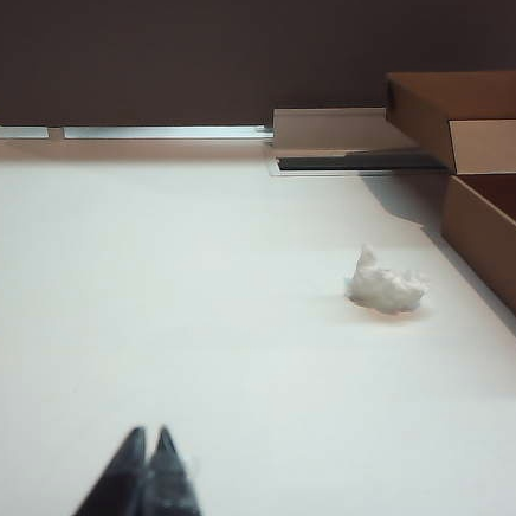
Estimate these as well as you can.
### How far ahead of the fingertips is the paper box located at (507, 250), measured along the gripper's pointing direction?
~11.3 inches

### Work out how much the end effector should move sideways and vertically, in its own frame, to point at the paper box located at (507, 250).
9.3 inches right, 5.1 inches down

